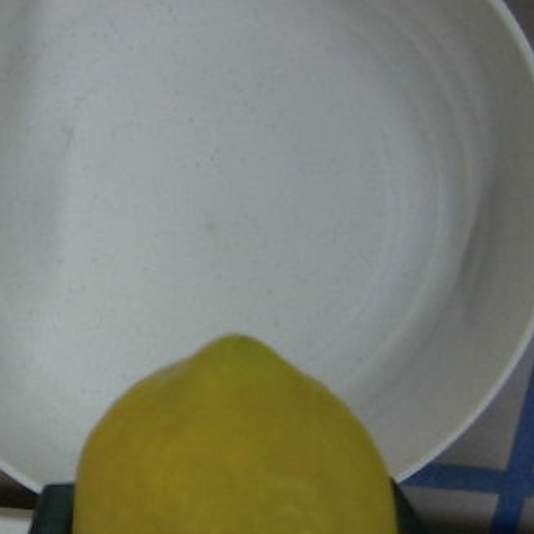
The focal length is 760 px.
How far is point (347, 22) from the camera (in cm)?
22.2
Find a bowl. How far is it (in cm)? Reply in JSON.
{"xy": [219, 100], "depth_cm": 23.0}
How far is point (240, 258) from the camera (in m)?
0.244
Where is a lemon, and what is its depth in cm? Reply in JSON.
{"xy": [234, 516], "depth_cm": 11.9}
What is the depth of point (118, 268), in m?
0.244
